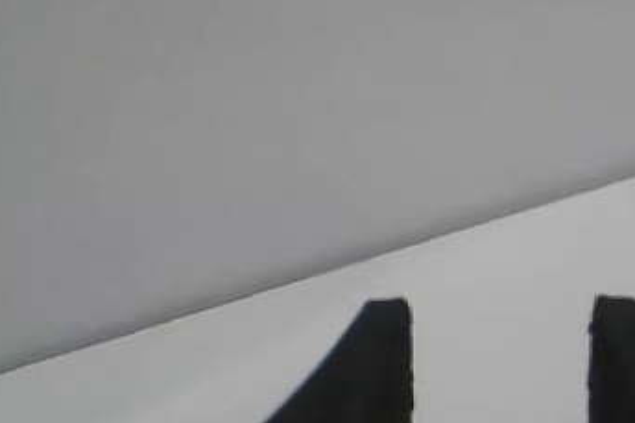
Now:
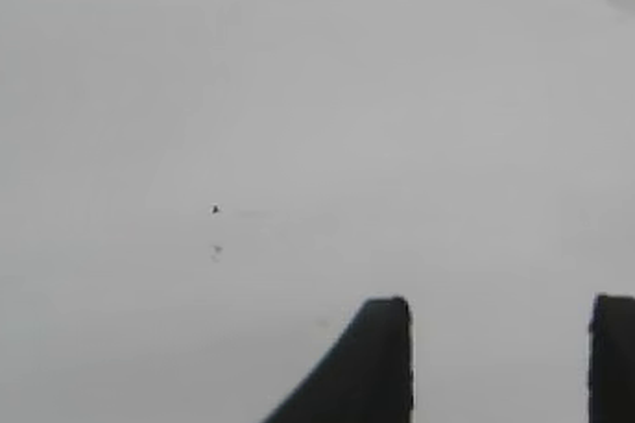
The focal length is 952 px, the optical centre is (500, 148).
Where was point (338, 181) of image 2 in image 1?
out of view
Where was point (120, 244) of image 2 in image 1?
out of view
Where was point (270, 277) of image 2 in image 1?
out of view
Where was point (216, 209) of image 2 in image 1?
out of view
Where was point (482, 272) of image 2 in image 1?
out of view
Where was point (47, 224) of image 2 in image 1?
out of view
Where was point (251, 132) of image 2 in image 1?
out of view
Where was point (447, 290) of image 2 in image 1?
out of view
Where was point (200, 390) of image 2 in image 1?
out of view
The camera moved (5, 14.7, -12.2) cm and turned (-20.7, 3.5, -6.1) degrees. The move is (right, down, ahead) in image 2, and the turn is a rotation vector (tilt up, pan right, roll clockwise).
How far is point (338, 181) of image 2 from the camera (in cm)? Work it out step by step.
Match in image 1: out of view, so can't triangulate
Depth by eye ≈ 41.6 cm
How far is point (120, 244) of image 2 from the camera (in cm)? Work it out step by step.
Match in image 1: out of view, so can't triangulate
Depth by eye ≈ 40.3 cm
